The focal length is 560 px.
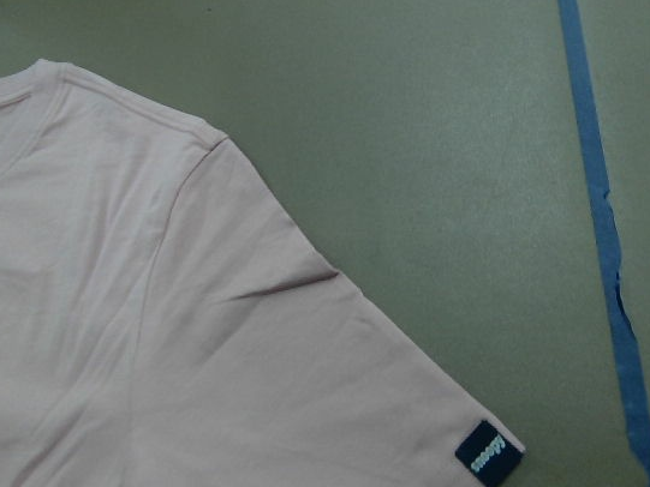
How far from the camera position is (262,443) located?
253mm

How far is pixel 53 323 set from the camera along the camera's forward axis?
292 mm

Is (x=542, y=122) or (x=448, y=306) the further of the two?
(x=542, y=122)

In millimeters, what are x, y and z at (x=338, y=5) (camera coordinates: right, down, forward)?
(8, -147, 340)

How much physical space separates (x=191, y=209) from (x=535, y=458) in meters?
0.21

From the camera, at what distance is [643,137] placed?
275 millimetres

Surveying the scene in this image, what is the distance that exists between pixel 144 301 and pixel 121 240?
4.0 centimetres

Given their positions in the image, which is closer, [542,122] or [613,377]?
[613,377]

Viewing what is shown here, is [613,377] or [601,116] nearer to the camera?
[613,377]

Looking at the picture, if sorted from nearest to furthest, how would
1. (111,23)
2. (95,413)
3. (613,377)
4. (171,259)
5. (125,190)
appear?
(613,377) < (95,413) < (171,259) < (125,190) < (111,23)

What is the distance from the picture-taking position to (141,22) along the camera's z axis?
1.192 ft

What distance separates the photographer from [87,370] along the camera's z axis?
0.28 m

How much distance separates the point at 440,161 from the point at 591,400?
13.2 centimetres

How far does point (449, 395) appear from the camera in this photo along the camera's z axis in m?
0.25

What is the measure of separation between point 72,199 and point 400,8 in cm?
22.3

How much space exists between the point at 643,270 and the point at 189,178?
0.23 meters

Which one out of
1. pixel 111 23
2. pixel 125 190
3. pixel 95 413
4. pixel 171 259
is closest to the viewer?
pixel 95 413

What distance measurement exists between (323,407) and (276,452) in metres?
0.03

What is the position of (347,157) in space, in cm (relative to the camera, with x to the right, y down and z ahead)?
(1.2, -4.6, 30.0)

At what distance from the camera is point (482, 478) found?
0.23 meters

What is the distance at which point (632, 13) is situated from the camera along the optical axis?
30.2 centimetres

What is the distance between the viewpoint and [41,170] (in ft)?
1.09

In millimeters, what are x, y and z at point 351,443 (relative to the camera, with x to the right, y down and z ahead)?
(12, 88, 246)
